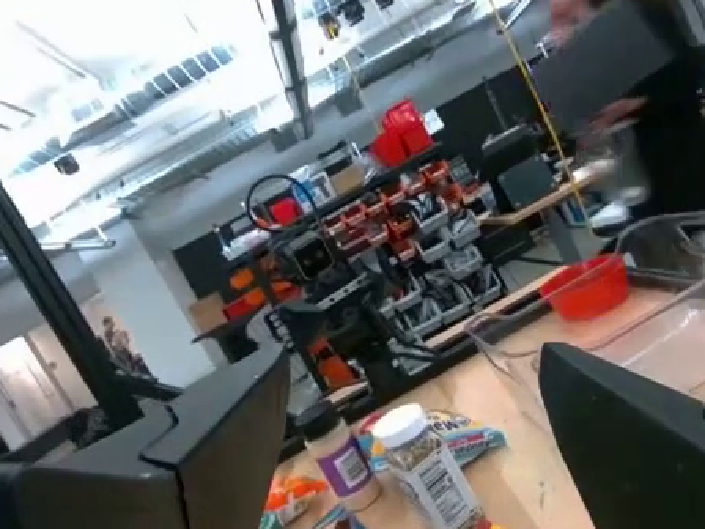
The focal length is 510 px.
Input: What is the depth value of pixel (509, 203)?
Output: Roughly 2.351 m from the viewpoint.
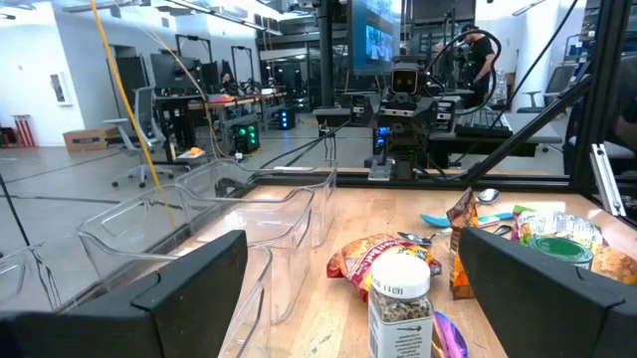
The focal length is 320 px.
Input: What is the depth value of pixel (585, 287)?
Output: Roughly 0.063 m from the viewpoint.
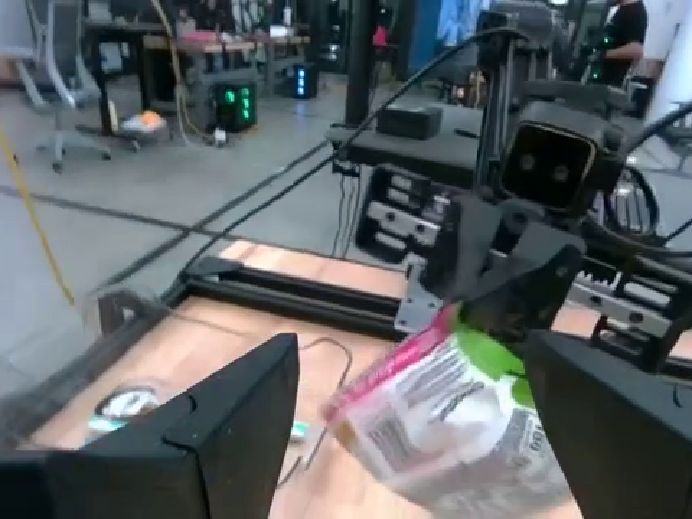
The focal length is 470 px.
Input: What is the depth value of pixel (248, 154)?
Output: Roughly 4.116 m from the viewpoint.
